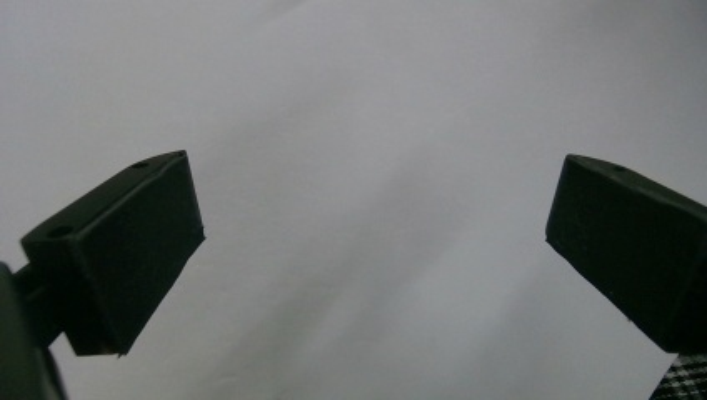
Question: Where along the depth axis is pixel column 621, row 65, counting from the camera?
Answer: About 22 cm

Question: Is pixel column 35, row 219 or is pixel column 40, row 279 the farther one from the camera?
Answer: Pixel column 35, row 219

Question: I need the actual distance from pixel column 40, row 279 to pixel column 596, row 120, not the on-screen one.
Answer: About 24 cm

